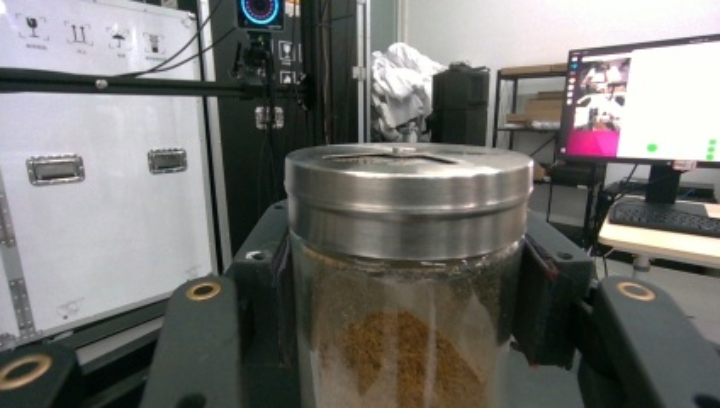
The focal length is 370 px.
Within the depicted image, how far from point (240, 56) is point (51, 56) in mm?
819

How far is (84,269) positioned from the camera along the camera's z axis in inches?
58.61

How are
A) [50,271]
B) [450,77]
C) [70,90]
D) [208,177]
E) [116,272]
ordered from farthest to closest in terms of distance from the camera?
[450,77]
[208,177]
[116,272]
[50,271]
[70,90]

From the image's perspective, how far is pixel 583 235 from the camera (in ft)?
7.957

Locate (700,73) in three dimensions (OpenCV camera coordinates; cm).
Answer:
(94.1, -35.7, 101.5)

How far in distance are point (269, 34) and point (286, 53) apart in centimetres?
99.5

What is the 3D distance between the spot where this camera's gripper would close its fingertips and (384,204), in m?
0.058

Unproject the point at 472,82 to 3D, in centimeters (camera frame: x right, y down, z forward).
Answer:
(65.1, -69.3, 211.5)

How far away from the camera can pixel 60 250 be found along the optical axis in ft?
4.671

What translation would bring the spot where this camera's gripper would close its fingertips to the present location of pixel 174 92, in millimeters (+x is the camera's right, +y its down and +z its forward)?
(-479, -287, 818)

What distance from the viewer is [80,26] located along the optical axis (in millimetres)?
1361

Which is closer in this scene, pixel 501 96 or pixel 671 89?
pixel 671 89

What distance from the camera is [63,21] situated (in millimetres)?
1326

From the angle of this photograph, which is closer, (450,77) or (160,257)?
(160,257)

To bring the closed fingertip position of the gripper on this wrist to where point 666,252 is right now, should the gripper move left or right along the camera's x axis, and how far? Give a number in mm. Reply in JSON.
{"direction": "right", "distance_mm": 720}

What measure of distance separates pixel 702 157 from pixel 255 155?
5.736 feet

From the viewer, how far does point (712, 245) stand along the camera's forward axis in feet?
2.842

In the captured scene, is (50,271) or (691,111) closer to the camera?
(691,111)

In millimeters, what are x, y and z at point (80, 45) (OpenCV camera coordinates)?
(-1043, -591, 1369)

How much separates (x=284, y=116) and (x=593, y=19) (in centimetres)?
208.3

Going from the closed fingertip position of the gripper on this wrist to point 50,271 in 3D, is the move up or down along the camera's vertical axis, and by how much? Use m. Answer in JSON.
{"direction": "down", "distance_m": 0.255}

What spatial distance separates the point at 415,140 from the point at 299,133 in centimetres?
71.4

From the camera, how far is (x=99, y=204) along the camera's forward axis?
1.485 meters

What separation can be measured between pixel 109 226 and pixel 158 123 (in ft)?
1.575

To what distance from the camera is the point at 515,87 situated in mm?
2851

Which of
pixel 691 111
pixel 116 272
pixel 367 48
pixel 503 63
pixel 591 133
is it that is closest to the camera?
pixel 691 111

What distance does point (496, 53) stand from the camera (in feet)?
9.164
